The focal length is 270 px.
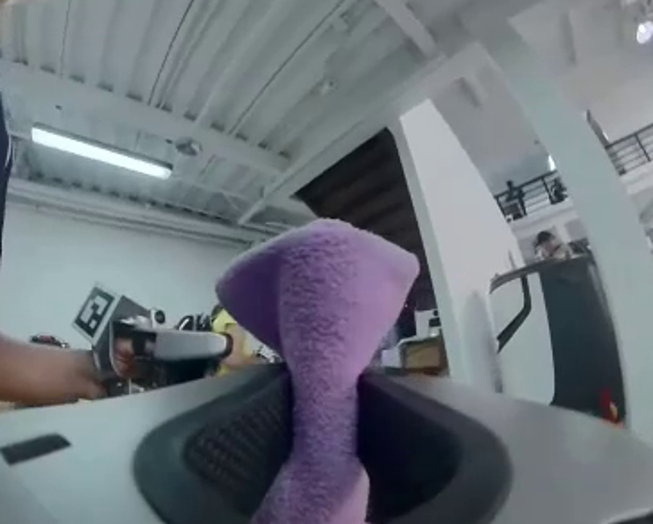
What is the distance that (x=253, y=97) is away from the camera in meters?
1.763

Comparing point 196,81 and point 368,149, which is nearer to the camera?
point 196,81

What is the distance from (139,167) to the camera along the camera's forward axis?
180.4cm

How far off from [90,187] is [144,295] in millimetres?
1409

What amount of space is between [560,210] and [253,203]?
18.089 feet

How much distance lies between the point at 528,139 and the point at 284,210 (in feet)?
19.676

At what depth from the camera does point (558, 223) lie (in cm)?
428.9

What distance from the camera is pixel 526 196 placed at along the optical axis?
5243 mm

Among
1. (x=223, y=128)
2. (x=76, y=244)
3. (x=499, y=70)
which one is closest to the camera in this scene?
(x=499, y=70)

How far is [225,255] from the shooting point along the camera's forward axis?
363.4 cm

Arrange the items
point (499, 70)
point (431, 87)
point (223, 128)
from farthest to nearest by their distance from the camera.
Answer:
point (223, 128), point (431, 87), point (499, 70)

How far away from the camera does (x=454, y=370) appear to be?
141.5cm

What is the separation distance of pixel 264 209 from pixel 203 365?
3.112 meters

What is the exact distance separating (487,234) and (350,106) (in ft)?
6.316

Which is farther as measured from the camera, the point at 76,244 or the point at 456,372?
the point at 76,244

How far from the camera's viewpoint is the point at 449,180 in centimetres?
218.7

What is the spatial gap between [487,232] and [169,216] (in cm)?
361.5

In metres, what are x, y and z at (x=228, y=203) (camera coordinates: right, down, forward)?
(-1.250, -0.730, 3.285)

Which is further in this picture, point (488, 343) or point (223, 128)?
point (223, 128)

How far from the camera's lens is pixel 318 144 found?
211.6 centimetres

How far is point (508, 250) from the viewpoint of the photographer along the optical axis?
3321 millimetres

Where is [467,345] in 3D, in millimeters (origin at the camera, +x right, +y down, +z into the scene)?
(804, 491, 1450)

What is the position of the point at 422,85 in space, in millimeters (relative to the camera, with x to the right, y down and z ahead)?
(642, -1152, 1512)
